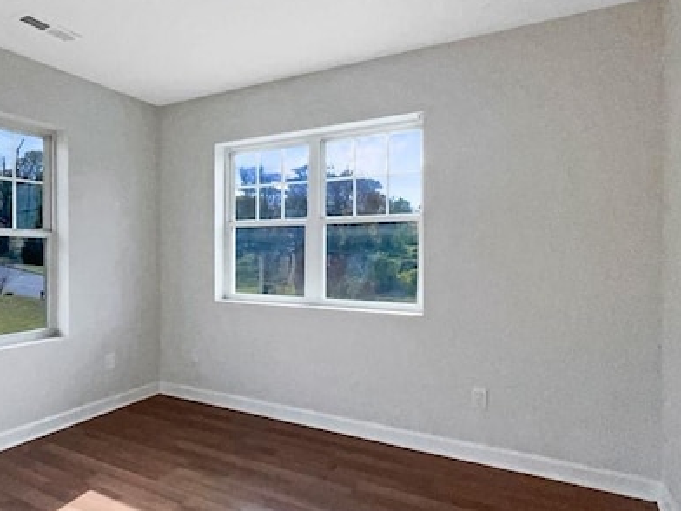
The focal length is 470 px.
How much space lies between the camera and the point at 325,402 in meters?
3.49

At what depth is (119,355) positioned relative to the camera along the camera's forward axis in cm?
371

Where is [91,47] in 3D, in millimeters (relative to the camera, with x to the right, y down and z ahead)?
(-1618, -1331, 2955)

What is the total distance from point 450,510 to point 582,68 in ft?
8.04

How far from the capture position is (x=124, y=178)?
3.79 metres

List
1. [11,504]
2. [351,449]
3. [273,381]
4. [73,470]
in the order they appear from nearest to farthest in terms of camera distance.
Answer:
1. [11,504]
2. [73,470]
3. [351,449]
4. [273,381]

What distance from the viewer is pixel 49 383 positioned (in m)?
3.09

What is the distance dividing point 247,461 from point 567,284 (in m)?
2.14

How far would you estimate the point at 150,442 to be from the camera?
2997 millimetres

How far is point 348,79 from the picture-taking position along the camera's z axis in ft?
11.5

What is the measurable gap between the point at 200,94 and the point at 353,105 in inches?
54.2

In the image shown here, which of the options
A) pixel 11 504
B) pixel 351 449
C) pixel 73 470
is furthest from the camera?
pixel 351 449

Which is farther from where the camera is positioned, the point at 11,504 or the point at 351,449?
the point at 351,449

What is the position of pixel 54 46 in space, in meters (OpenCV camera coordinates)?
(-1.83, -1.33, 2.89)

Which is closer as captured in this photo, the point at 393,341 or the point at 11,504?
the point at 11,504

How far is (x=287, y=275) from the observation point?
383 cm

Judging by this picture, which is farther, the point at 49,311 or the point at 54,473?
the point at 49,311

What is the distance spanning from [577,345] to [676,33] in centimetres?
155

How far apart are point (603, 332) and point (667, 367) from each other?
1.05 ft

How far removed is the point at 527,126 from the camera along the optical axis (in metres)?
3.01

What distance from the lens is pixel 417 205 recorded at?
11.1 feet

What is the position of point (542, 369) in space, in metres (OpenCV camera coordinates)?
(1.14, 0.68, 2.93)

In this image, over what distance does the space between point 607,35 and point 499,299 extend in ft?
4.92
